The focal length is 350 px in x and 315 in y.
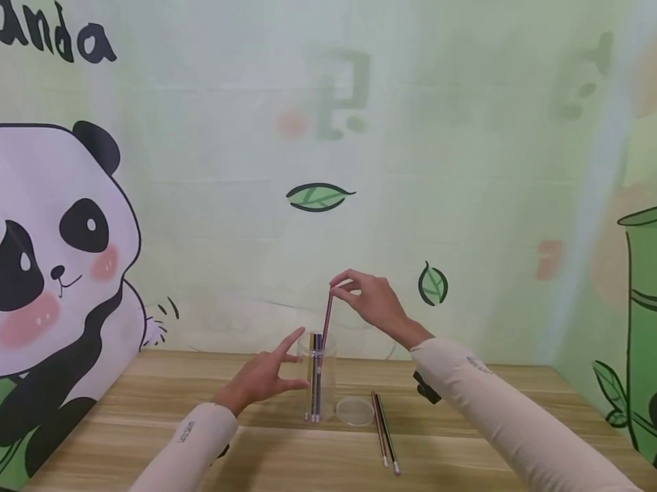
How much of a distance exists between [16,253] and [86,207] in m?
0.192

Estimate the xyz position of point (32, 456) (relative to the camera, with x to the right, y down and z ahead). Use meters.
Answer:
(-0.472, 0.375, 0.520)

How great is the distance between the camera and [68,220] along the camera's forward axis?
0.566 m

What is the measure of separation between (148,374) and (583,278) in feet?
3.152

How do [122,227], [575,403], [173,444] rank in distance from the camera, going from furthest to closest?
[575,403], [122,227], [173,444]

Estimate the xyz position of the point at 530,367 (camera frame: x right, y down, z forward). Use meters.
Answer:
(0.486, 0.329, 0.918)

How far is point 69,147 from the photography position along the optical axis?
1.825 ft

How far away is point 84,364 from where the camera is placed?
0.616 metres

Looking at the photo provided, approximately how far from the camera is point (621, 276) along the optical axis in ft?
2.320

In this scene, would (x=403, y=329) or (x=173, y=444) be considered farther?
(x=403, y=329)

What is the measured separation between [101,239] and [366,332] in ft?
2.102

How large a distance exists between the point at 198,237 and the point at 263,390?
1.283 feet

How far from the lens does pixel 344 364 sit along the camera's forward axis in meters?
0.876

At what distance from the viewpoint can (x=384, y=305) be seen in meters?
0.538

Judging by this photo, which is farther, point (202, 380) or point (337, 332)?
point (337, 332)

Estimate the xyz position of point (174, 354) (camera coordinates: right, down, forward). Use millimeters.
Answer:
(-395, 312, 872)

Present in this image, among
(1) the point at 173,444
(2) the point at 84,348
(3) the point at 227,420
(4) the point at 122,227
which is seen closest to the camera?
(1) the point at 173,444

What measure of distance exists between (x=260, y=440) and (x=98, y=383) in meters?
0.361

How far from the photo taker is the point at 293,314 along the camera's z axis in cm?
85.6

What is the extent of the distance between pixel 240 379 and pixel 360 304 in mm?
235

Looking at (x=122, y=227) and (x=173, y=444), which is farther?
(x=122, y=227)

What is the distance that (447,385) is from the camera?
0.427 m

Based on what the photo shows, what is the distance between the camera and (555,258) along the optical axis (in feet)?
2.548
